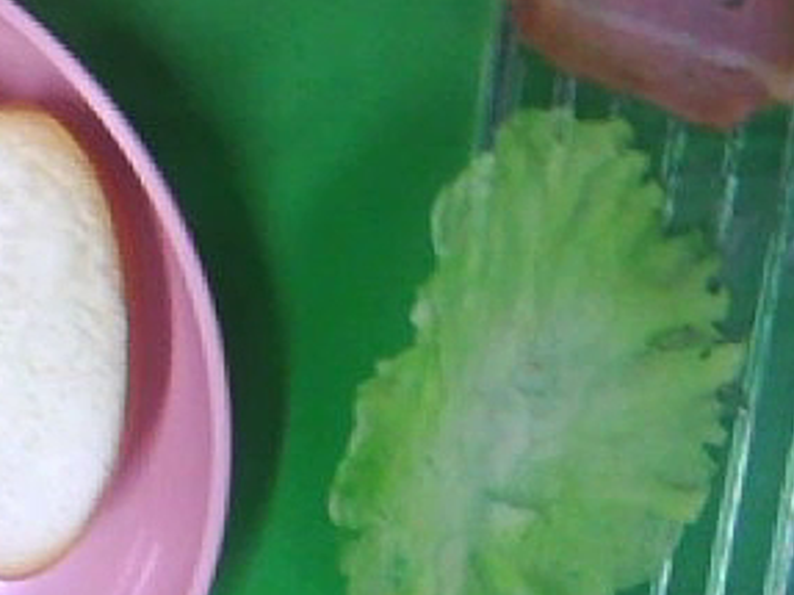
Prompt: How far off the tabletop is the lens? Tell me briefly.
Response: It's 28.8 centimeters up.

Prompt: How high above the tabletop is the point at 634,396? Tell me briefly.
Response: Its height is 1.5 centimeters.

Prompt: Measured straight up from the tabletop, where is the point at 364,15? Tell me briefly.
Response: It's 0.0 centimeters up.

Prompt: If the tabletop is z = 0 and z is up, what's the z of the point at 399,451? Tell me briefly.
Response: It's 8.2 centimeters up.

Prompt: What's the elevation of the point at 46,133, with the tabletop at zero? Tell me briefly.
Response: It's 3.0 centimeters up.

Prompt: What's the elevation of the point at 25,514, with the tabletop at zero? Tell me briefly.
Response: Its height is 3.3 centimeters.

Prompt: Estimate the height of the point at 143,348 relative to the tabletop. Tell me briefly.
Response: Its height is 2.3 centimeters.

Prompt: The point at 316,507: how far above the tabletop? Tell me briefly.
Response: It's 0.0 centimeters up.

